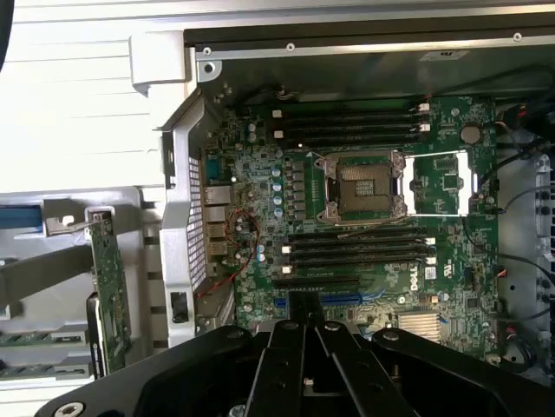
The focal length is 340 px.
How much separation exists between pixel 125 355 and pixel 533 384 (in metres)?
0.35

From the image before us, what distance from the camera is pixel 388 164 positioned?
1.156 ft

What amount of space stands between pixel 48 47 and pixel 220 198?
0.26 meters

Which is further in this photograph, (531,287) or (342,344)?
(531,287)

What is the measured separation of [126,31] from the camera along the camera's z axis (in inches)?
14.35

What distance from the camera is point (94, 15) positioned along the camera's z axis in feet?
1.19

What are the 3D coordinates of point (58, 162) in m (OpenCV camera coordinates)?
(-0.242, -0.056, 0.374)

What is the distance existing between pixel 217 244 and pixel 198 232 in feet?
0.20

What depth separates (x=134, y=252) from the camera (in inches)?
14.78

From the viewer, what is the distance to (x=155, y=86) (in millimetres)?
205

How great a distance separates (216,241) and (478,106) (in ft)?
1.00

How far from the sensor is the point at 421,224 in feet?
1.17

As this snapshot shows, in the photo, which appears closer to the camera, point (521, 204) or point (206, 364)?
point (206, 364)

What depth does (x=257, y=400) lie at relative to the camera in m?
0.07

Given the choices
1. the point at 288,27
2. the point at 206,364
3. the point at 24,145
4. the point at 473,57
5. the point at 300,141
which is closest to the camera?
the point at 206,364

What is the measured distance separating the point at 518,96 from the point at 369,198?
189mm

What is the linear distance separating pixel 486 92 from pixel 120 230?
39.6 cm

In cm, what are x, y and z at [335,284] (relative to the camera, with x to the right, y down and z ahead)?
(6.1, 7.6, 35.9)

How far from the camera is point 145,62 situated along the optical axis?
0.663 feet

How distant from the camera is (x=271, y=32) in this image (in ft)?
0.66

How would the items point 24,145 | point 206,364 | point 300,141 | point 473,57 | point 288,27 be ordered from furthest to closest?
point 24,145, point 300,141, point 473,57, point 288,27, point 206,364

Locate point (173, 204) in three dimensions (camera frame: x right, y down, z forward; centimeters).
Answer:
(-6.7, -0.5, 22.0)
